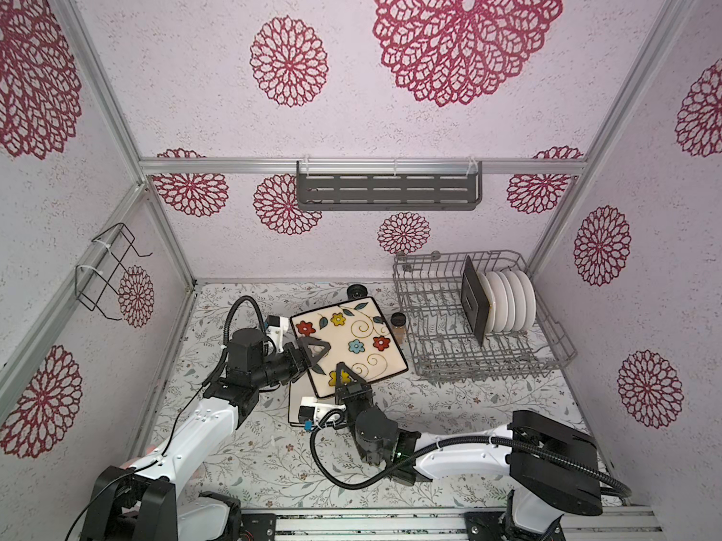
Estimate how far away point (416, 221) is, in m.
1.12
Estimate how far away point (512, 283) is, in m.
1.00
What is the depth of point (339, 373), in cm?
74.8
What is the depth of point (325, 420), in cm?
67.2
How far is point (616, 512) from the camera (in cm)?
78.9
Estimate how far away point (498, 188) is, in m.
1.02
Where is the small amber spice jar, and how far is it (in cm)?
(398, 319), 100.1 cm
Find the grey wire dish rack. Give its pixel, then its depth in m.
(442, 344), 1.062 m
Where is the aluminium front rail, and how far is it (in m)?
(250, 533), 0.746 m
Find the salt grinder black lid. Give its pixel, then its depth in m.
(354, 290), 1.045 m
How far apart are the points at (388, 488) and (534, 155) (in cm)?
92.8
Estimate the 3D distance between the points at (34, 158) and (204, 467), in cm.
71.3
